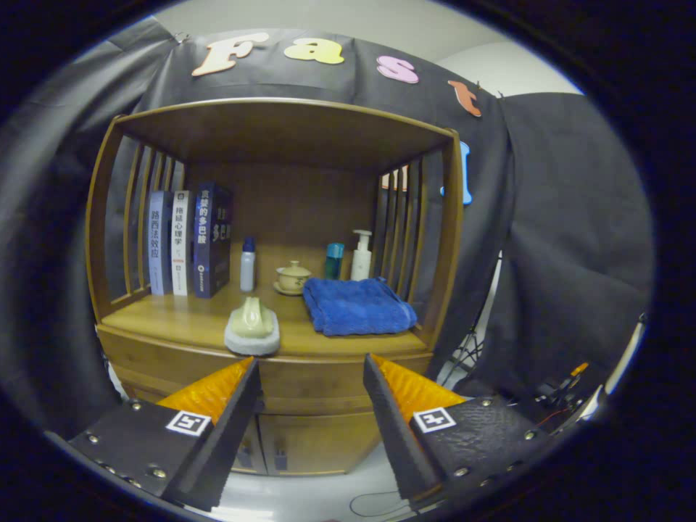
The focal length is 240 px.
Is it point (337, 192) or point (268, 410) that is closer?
point (268, 410)

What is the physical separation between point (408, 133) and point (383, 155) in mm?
130

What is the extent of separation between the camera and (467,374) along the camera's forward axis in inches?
40.87

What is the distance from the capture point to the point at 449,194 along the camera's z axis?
1.020ft

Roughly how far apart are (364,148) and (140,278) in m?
0.54

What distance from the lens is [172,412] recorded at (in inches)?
2.02

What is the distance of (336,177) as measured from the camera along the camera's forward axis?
0.60 m

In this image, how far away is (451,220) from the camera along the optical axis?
0.31 meters

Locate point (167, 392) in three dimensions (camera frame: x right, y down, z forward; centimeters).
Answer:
(-26.7, 23.3, 22.8)

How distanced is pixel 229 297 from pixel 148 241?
22.7 cm

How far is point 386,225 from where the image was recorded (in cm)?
54.9

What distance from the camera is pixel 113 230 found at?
45.1 centimetres

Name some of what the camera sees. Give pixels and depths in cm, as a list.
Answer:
- drawer [309, 376]: 27.4 cm
- saucer [290, 292]: 50.4 cm
- blue cap [249, 246]: 49.7 cm
- folded blue towel [356, 306]: 35.5 cm
- teal container [334, 259]: 53.5 cm
- white pump bottle [362, 255]: 55.2 cm

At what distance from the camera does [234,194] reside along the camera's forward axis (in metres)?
0.55

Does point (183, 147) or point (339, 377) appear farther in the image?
point (183, 147)

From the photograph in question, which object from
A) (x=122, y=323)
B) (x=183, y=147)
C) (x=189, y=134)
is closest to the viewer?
(x=122, y=323)

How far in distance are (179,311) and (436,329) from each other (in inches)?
16.67

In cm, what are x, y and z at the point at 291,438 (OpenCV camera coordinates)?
(-8.7, 36.6, 30.2)
